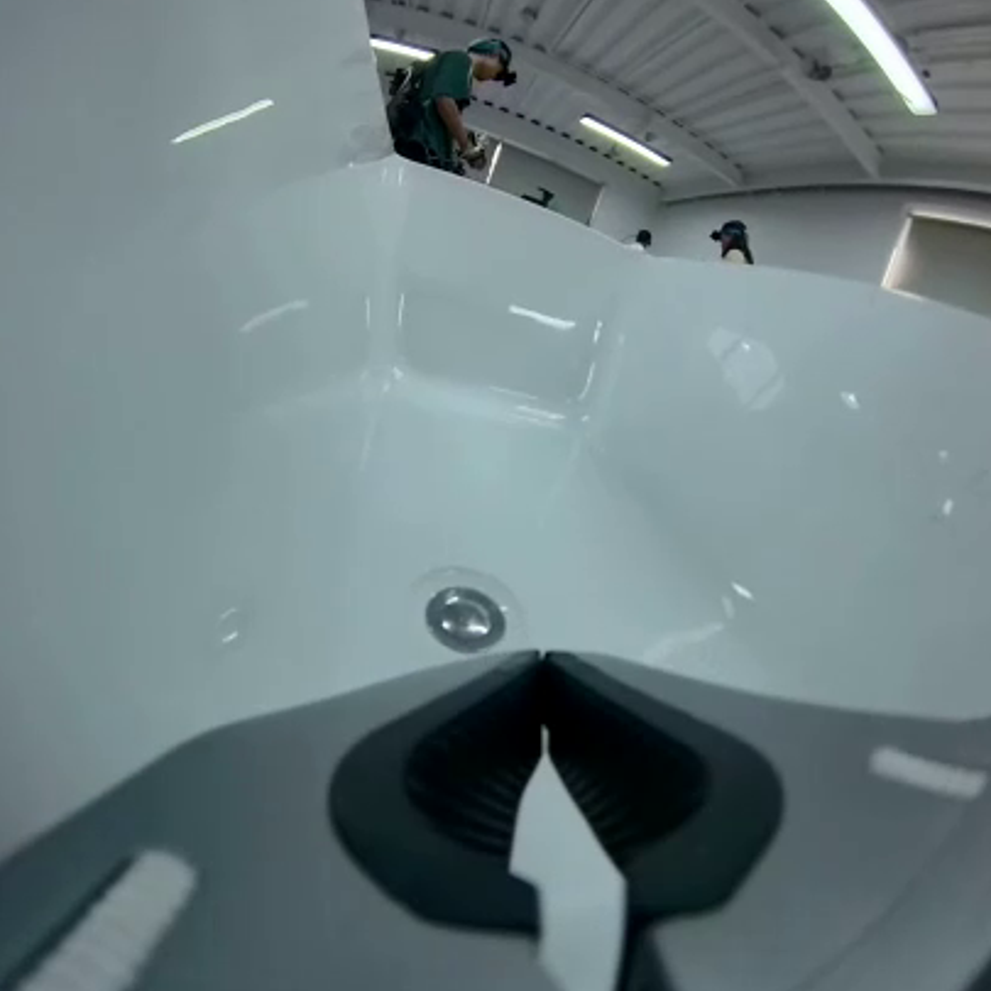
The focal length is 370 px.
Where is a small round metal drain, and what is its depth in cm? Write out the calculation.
Location: (461, 617)
Endpoints: (426, 620), (505, 620)
Apparent size = 505 - 426 = 79 px
True size ≈ 6.5 cm
Depth = focal length * true size / apparent size = 370 * 6.5 / 79 = 30.4 cm
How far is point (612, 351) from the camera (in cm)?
80.8
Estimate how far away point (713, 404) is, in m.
0.557
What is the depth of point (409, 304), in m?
0.692
